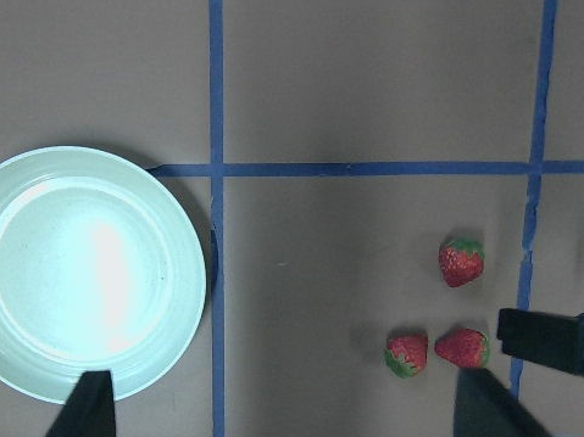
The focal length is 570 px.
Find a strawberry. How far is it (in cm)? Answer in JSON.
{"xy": [407, 351], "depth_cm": 42.4}
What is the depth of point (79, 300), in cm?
44.3
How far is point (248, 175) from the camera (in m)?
0.43
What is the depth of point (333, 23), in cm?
40.6
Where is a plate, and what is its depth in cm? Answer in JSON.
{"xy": [74, 268], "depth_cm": 43.8}
